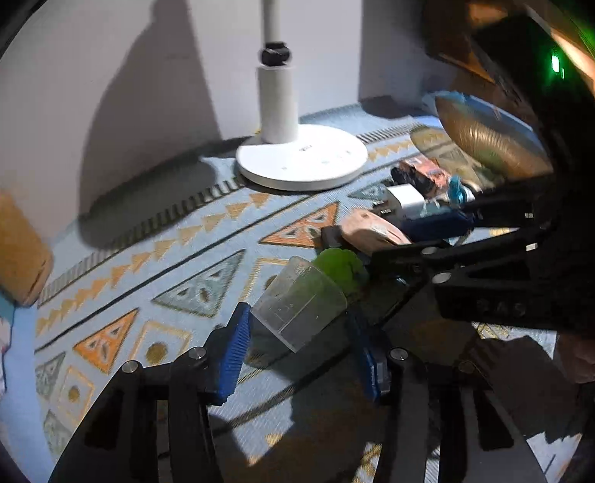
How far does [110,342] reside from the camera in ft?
0.413

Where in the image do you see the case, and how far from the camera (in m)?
(370, 230), 0.156 m

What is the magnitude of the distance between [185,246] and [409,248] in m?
0.174

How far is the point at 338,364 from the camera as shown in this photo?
122 mm

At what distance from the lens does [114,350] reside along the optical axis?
4.81 inches

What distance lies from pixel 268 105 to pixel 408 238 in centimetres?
21.0

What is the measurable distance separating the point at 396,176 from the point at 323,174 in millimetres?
79

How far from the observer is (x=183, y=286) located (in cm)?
16.2

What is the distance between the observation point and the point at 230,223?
0.207 meters

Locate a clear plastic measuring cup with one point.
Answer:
[295, 306]

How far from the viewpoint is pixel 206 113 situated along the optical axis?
26.6 centimetres

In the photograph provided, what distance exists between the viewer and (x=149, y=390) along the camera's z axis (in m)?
0.058

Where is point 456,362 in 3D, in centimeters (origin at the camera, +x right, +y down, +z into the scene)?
(10.4, 7.8, 11.2)

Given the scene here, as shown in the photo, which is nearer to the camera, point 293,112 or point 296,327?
point 296,327

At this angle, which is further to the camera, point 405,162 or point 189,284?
point 405,162

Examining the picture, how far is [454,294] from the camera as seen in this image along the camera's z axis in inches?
2.69

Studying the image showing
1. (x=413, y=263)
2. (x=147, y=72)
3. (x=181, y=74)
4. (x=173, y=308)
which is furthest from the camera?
(x=181, y=74)

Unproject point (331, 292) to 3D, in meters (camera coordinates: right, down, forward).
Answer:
(0.017, 0.026, 0.118)

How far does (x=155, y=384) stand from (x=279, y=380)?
0.076 metres
